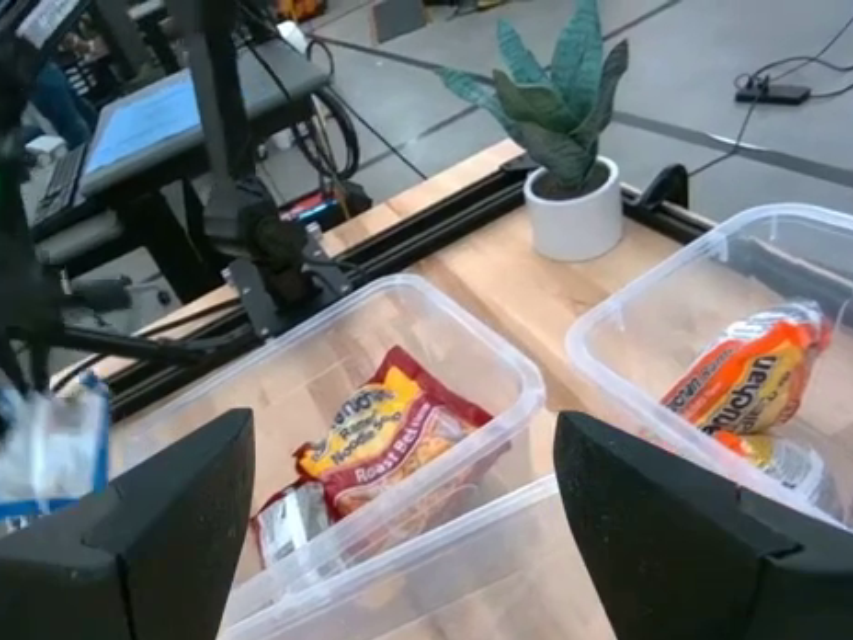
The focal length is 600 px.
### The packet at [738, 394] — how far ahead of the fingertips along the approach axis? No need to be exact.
The along-axis distance from the fingertips to the packet at [738, 394] works out to 0.22m.

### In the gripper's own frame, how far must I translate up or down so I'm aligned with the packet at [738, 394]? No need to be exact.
For the arm to point straight at the packet at [738, 394], its up/down shift in the end effector's frame is 0.10m down.

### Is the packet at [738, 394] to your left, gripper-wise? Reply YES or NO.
NO

